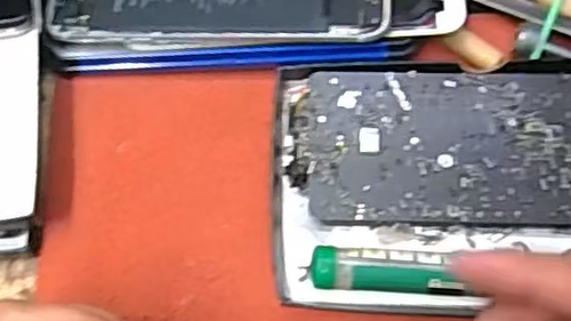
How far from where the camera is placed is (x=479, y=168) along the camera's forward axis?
31.2 centimetres

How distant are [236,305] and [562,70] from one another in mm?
173

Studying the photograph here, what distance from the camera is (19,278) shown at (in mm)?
308

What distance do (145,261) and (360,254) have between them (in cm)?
9.0

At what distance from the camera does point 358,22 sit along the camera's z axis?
1.027 ft

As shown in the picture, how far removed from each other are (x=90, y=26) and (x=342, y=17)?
4.51 inches

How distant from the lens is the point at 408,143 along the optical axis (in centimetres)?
31.4

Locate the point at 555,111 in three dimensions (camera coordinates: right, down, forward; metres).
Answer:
(0.115, -0.022, 0.317)

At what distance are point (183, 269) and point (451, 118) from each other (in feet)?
0.431

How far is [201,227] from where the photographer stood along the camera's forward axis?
31.5 centimetres

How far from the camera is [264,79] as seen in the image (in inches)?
12.94

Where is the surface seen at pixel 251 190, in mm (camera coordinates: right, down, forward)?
(-15, 13, 319)

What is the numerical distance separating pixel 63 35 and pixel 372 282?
6.83 inches

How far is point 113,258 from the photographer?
0.309m

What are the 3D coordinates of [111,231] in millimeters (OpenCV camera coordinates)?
(-75, 30, 312)

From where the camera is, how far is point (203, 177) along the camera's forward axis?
0.321 meters

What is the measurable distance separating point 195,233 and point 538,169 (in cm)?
14.6

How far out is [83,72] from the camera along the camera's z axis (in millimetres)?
327
